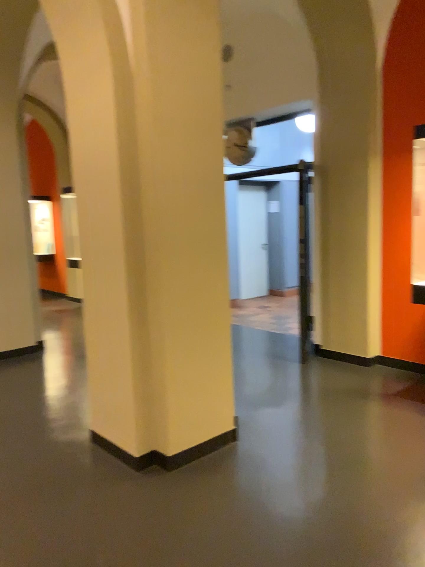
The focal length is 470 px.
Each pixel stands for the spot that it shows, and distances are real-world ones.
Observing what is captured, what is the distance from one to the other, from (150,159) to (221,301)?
3.14ft

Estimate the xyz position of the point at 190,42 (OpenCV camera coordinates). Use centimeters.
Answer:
(-12, -132, 264)

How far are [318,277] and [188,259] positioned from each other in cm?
234

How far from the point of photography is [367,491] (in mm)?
2453

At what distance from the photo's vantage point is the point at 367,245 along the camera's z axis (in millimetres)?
4422

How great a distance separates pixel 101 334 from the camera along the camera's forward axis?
302cm

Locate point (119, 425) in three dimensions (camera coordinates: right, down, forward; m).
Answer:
(-0.58, 0.92, 2.95)

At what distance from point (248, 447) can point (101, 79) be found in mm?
2371

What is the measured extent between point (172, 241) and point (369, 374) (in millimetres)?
2527

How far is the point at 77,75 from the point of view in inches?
107

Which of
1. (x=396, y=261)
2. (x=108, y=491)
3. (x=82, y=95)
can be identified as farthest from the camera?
(x=396, y=261)

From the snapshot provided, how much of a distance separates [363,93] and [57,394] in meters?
3.82

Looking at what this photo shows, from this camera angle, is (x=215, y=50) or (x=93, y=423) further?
(x=93, y=423)

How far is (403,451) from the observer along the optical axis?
2.85 m

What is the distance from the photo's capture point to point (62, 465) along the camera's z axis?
285 centimetres

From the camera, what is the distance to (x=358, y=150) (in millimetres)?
4414

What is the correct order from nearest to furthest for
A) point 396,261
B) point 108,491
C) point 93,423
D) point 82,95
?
1. point 108,491
2. point 82,95
3. point 93,423
4. point 396,261

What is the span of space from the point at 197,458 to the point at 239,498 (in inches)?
18.6

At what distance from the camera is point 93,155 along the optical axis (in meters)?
2.81

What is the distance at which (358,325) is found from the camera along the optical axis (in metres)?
4.57

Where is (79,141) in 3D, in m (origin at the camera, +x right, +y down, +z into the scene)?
(-0.79, -0.81, 2.84)

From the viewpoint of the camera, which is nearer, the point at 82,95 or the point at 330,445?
the point at 82,95

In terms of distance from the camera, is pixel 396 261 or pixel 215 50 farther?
pixel 396 261
